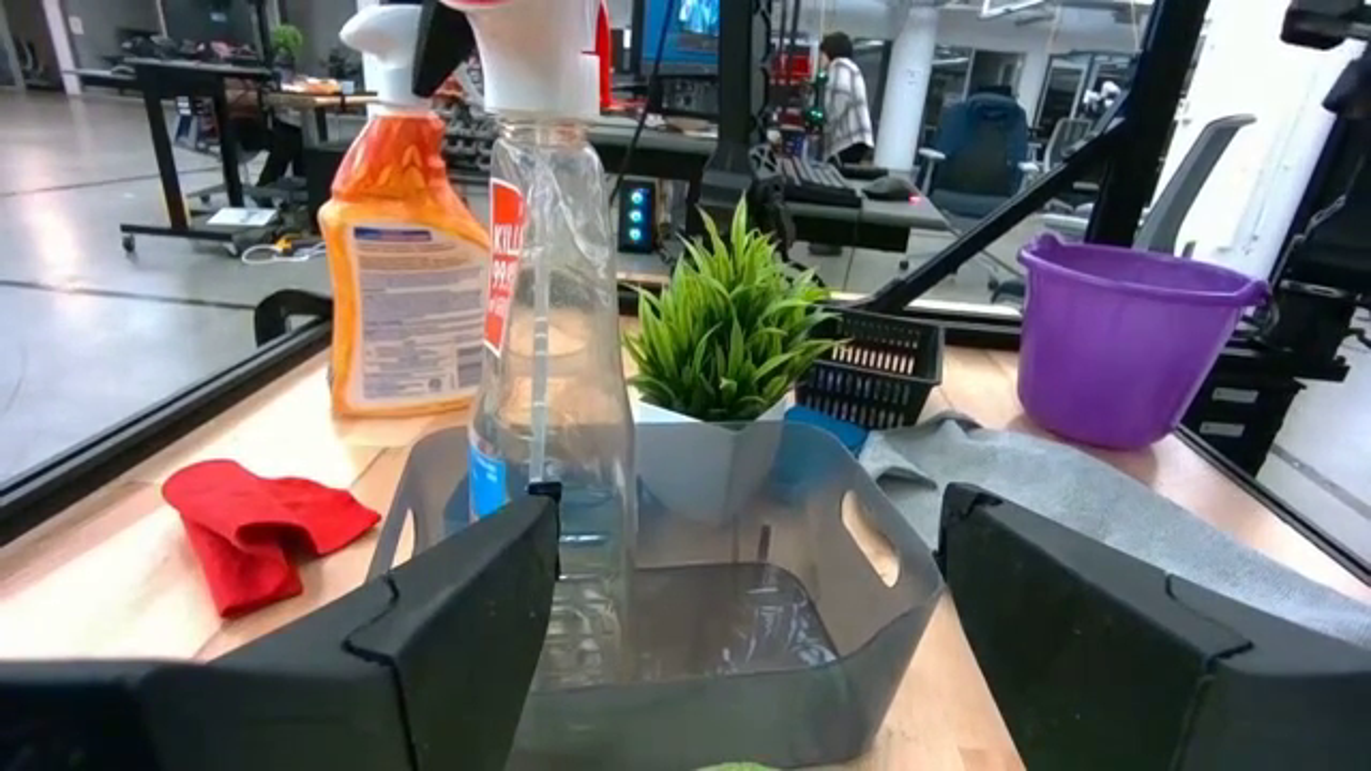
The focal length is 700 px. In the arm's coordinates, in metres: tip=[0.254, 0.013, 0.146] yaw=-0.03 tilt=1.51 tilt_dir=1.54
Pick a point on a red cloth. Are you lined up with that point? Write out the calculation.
Red cloth: pixel (253, 517)
Going straight down, the gripper lands: below the image
Offset right in the image ~ -0.205 m
Offset up in the image ~ 0.176 m
Image right, in the arm's axes = (cos(yaw), sin(yaw)) = (cos(-0.03), sin(-0.03)) = (1.000, -0.030)
Image up, in the arm's axes = (-sin(yaw), cos(yaw)) = (0.030, 1.000)
Move = offset right * image right + offset up * image up = -0.205 * (1.000, -0.030) + 0.176 * (0.030, 1.000) = (-0.200, 0.182) m
New position = tip + move = (0.254, 0.013) + (-0.200, 0.182) = (0.054, 0.195) m
Distance to move = sqrt((-0.200)**2 + 0.182**2) = 0.270 m
Lined up (within 0.02 m)? 0.270 >= 0.02, so no
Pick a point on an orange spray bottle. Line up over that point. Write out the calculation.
Orange spray bottle: pixel (408, 238)
Going straight down, the gripper lands: below the image
Offset right in the image ~ -0.196 m
Offset up in the image ~ 0.364 m
Image right, in the arm's axes = (cos(yaw), sin(yaw)) = (cos(-0.03), sin(-0.03)) = (1.000, -0.030)
Image up, in the arm's axes = (-sin(yaw), cos(yaw)) = (0.030, 1.000)
Move = offset right * image right + offset up * image up = -0.196 * (1.000, -0.030) + 0.364 * (0.030, 1.000) = (-0.185, 0.370) m
New position = tip + move = (0.254, 0.013) + (-0.185, 0.370) = (0.069, 0.383) m
Distance to move = sqrt((-0.185)**2 + 0.370**2) = 0.414 m
Lined up already (within 0.02 m)? 0.414 >= 0.02, so no
